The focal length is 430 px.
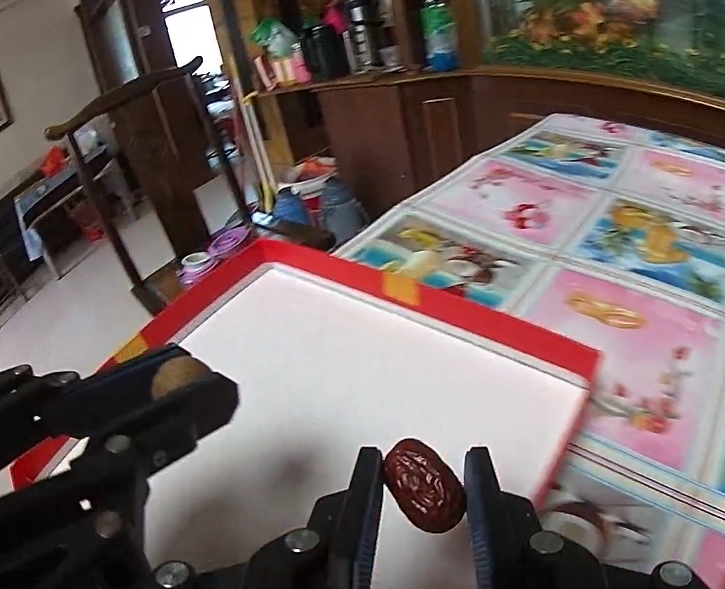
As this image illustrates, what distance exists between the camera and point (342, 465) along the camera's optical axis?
0.629ft

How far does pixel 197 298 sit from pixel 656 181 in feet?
1.512

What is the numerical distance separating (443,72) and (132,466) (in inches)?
58.07

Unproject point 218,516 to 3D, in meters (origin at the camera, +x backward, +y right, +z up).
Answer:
(-0.179, -0.073, -0.103)

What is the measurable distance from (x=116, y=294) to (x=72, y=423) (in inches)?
99.37

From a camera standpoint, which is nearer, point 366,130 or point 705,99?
point 705,99

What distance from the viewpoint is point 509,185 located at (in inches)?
15.77

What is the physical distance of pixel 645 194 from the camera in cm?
35.9

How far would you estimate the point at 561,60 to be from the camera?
1.077m

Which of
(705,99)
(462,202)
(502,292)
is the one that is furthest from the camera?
(705,99)

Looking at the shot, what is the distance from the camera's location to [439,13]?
117.8 cm

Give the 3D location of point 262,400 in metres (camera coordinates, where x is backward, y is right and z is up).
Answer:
(-0.234, -0.057, -0.058)

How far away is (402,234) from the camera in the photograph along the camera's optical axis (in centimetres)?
35.2

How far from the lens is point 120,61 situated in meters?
3.341

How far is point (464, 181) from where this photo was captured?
0.416 m

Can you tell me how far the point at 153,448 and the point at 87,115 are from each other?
3.516 feet

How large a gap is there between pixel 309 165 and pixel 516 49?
41.49 inches

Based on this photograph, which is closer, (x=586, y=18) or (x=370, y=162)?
(x=586, y=18)

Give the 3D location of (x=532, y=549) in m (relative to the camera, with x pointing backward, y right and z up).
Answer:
(-0.062, 0.029, -0.045)

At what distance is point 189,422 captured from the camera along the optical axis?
0.399 feet

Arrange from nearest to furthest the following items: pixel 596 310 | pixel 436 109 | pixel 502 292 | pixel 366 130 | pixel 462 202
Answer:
pixel 596 310 → pixel 502 292 → pixel 462 202 → pixel 436 109 → pixel 366 130

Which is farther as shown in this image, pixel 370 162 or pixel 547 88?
pixel 370 162
